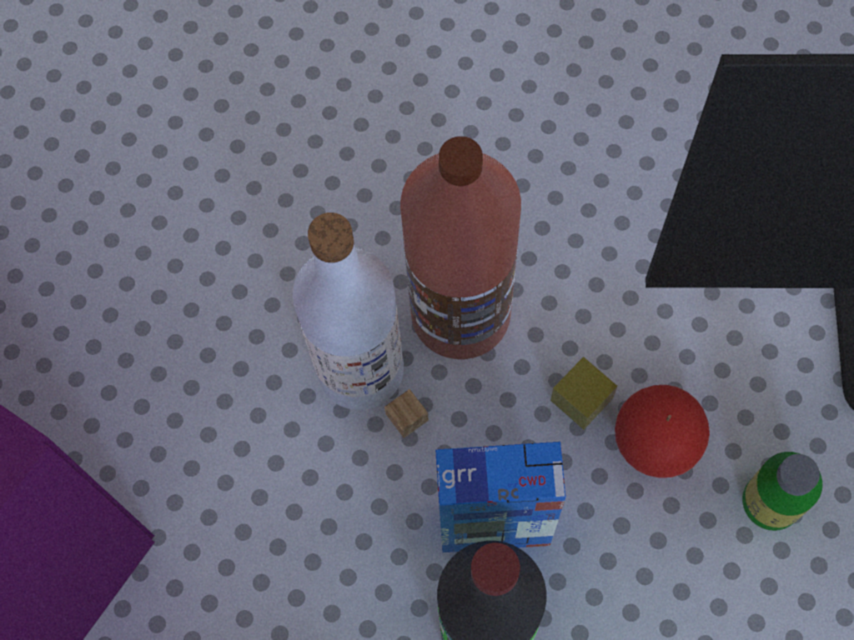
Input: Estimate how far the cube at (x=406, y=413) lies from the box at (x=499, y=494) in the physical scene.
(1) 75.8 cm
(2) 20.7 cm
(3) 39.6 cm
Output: 2
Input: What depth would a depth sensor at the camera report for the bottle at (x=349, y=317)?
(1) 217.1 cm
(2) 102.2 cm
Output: 2
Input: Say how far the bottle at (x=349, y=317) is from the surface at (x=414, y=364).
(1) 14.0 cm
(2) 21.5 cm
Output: 2
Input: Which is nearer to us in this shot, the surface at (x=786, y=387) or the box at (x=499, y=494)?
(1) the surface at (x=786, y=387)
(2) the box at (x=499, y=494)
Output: 2
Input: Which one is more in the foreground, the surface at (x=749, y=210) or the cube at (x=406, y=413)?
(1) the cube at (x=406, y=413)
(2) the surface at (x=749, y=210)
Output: 2
